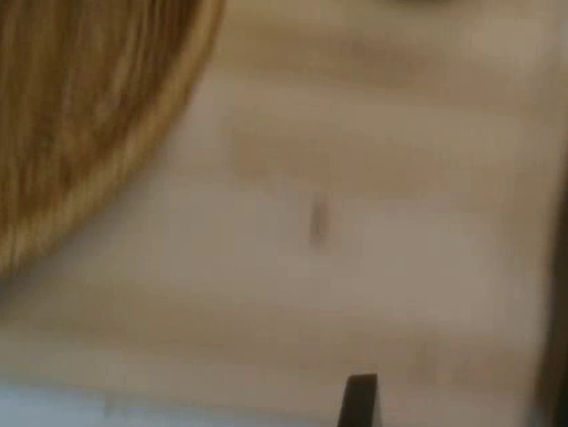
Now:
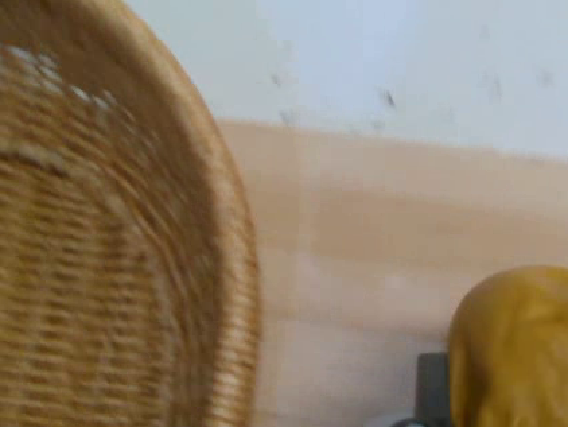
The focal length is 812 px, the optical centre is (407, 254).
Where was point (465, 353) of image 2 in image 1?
out of view
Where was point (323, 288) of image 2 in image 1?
out of view
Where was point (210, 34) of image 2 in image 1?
out of view
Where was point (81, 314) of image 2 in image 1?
out of view
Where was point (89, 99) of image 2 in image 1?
out of view
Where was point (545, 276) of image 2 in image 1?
out of view
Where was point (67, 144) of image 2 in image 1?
out of view
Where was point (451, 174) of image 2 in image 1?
out of view
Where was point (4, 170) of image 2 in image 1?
out of view
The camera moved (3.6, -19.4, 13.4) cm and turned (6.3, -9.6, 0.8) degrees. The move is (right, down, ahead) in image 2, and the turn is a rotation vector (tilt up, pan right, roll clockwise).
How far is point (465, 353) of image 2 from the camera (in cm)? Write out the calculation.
Same point in image 1: out of view, so can't triangulate
Depth ≈ 17.7 cm
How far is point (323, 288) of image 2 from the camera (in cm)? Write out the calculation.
Same point in image 1: out of view, so can't triangulate
Depth ≈ 28.1 cm
